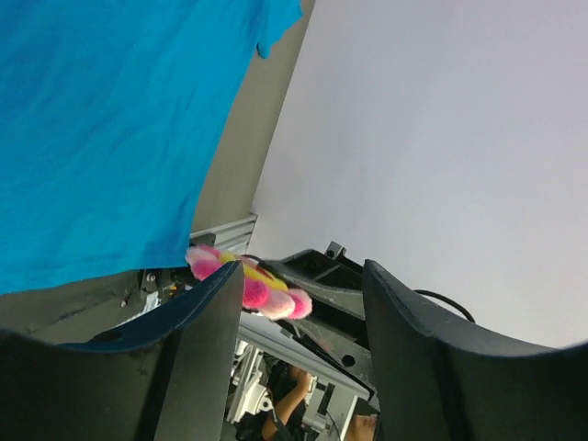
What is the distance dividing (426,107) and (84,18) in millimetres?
631

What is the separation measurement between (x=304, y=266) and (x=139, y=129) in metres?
0.27

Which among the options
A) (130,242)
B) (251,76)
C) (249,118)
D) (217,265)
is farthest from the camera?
(249,118)

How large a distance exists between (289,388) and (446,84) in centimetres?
131.7

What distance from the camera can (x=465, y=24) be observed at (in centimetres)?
70.6

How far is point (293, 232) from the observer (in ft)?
2.75

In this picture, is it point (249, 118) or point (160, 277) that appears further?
point (249, 118)

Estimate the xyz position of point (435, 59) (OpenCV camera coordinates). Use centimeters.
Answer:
(28.0, -33.0, 72.5)

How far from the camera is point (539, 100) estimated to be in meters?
0.69

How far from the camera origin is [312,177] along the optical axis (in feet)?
2.66

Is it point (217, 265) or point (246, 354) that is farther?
point (246, 354)

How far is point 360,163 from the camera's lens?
78.3 cm

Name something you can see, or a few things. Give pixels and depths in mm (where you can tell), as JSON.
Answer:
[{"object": "brooch", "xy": [249, 280]}, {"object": "garment", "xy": [102, 138], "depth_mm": 356}]

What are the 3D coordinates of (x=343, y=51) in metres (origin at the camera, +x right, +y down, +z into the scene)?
(0.095, -0.363, 0.767)

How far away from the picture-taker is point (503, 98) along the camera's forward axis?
702 mm

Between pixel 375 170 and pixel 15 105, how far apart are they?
0.64m

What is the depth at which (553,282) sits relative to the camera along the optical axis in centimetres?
71.6

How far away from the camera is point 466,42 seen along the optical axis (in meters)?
0.71
